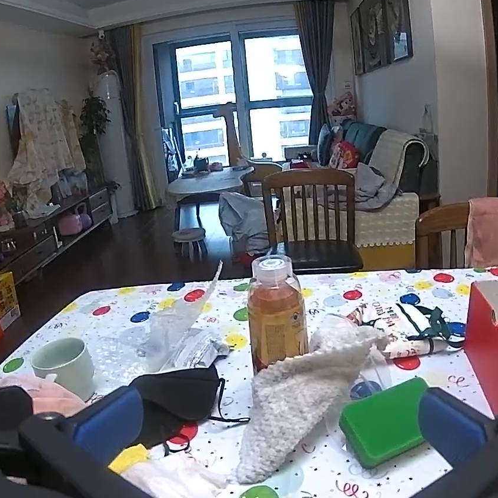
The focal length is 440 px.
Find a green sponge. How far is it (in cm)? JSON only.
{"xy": [383, 423], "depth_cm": 42.2}
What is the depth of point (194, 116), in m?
4.88
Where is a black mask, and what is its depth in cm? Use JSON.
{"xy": [174, 399], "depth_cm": 51.5}
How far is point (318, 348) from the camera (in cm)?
50.7
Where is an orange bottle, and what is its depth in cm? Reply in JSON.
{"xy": [277, 323], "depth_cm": 46.4}
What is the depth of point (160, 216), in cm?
462.9
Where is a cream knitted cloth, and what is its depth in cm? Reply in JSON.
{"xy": [292, 405], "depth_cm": 44.9}
